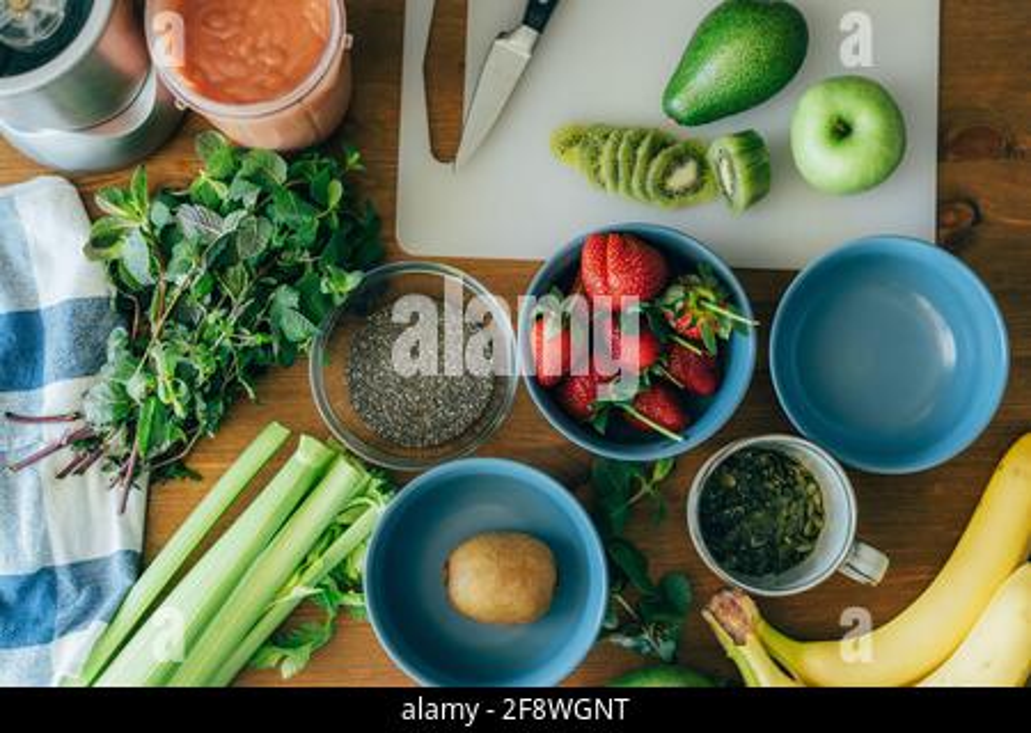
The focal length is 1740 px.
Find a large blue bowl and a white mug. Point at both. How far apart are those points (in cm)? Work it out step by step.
Large blue bowl: pixel (425, 592), depth ≈ 106.0 cm
White mug: pixel (830, 539), depth ≈ 103.7 cm
Offset in the image plane ≈ 24.6 cm
Depth offset = 106.0 - 103.7 = 2.3 cm
Distance = sqrt(offset in the image plane^2 + depth offset^2) = sqrt(24.6^2 + 2.3^2) = 24.7 cm
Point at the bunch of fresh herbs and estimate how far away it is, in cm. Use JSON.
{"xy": [211, 294], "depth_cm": 101.0}
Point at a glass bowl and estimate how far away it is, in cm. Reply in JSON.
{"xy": [420, 294], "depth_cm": 107.6}
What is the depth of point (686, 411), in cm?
103.9
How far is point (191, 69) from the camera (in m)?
0.998
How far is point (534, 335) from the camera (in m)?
1.012
